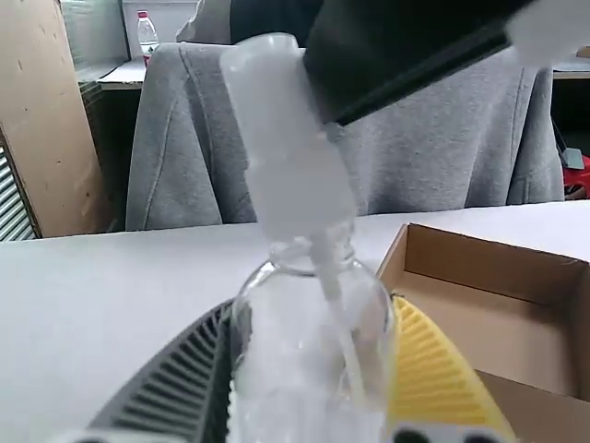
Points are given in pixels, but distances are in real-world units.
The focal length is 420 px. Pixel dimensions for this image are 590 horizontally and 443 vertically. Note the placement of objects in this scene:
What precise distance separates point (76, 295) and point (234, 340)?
0.298 m

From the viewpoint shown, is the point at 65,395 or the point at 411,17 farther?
the point at 65,395

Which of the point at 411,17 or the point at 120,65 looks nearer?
the point at 411,17

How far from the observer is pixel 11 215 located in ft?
2.786

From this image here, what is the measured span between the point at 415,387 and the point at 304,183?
6.6 cm

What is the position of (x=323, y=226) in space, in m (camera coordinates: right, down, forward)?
(0.008, 0.001, 0.127)

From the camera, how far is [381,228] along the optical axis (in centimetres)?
48.0

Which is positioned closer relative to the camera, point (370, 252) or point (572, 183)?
point (370, 252)

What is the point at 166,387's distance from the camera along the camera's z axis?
11.0 centimetres

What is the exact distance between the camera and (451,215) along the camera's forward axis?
50.7 cm

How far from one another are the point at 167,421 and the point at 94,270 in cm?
35.5

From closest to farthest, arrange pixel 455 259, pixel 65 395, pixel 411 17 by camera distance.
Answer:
pixel 411 17
pixel 65 395
pixel 455 259

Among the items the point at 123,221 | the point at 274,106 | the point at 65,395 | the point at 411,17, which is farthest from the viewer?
the point at 123,221

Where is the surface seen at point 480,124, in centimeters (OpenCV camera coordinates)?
(21.3, -11.3, 48.3)

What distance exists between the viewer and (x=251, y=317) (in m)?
0.139

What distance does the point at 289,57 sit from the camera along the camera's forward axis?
118 mm

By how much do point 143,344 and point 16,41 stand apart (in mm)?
910

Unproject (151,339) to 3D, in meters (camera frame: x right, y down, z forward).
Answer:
(-0.114, 0.092, 0.328)

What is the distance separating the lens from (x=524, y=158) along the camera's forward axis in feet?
1.738

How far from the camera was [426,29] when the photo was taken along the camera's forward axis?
7.0cm

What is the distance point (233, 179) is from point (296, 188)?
371mm

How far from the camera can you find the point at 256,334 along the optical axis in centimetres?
13.8

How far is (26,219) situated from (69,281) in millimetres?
617
